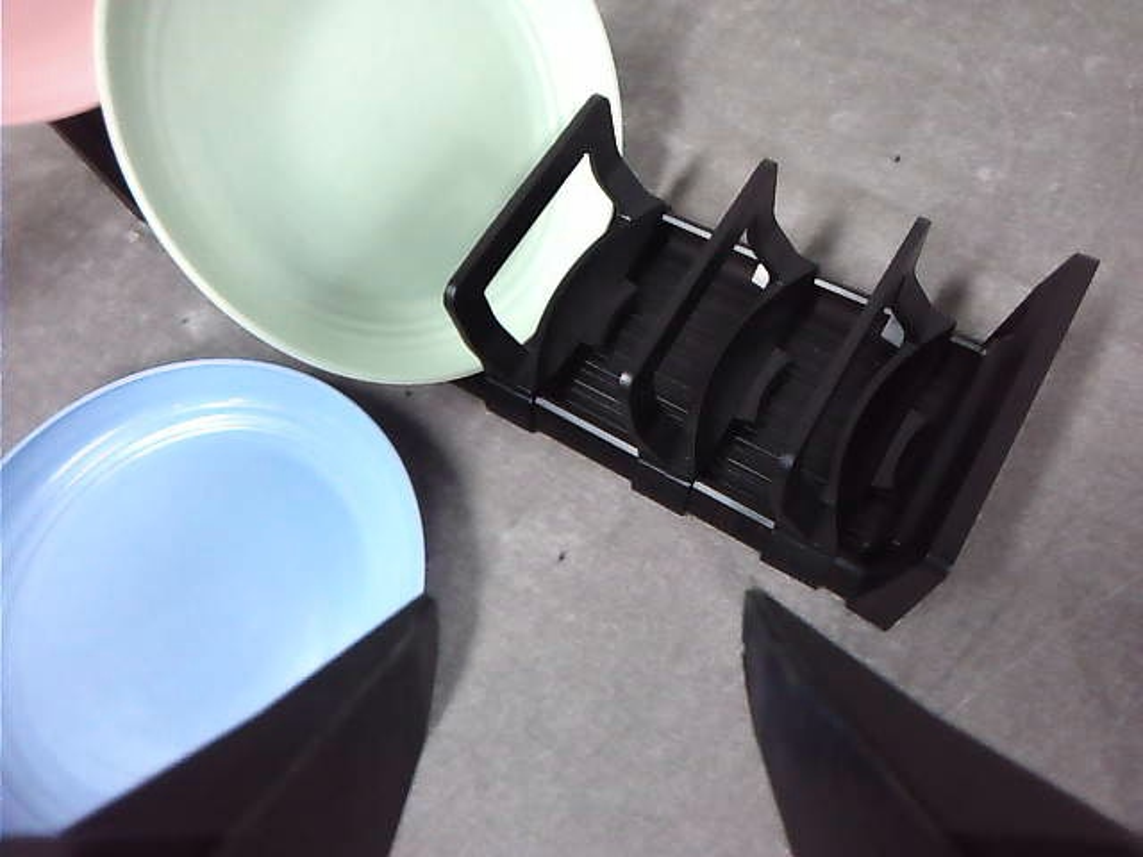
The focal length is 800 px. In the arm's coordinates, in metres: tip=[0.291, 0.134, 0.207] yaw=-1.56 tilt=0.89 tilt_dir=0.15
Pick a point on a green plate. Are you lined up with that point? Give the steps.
Green plate: pixel (350, 168)
Spot straight below the gripper: (665, 763)
Offset right in the picture ≈ -0.104 m
Offset up in the picture ≈ 0.197 m
Picture right, in the arm's axes = (cos(yaw), sin(yaw)) = (cos(-1.56), sin(-1.56)) = (0.011, -1.000)
Picture up, in the arm's axes = (-sin(yaw), cos(yaw)) = (1.000, 0.011)
Move = offset right × picture right + offset up × picture up = -0.104 × (0.011, -1.000) + 0.197 × (1.000, 0.011) = (0.196, 0.106) m
Goal = tip + move = (0.291, 0.134) + (0.196, 0.106) = (0.487, 0.240) m
Distance to move = √(0.196² + 0.106²) = 0.223 m
Lined up (within 0.02 m)? 0.223 ≥ 0.02, so no
